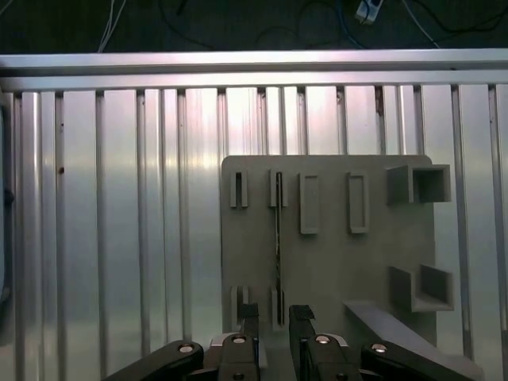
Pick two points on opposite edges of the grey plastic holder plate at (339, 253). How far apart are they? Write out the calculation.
Real size ≈ 20.5 cm
Edges: (222, 268), (433, 263)
Size in pixels = √((433 − 222)² + (268 − 263)²) = 211 px
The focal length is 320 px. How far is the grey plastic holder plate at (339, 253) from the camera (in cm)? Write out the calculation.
Depth = focal length × real size / size in pixels = 320 × 20.5 / 211 = 31.1 cm
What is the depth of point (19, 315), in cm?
29.6
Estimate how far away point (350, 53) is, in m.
0.315
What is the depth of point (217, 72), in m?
0.315
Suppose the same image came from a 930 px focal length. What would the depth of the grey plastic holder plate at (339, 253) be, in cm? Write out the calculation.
Depth = focal length × real size / size in pixels = 930 × 20.5 / 211 = 90.4 cm
